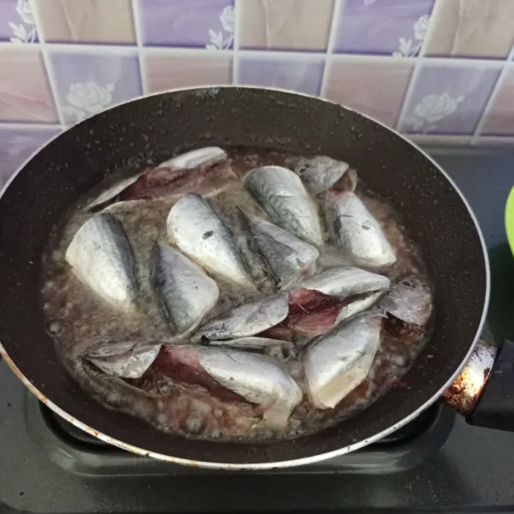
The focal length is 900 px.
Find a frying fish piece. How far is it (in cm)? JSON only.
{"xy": [237, 378], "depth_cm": 48.6}
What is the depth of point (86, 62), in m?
0.60
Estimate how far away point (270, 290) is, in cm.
54.0
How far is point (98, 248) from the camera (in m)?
0.54
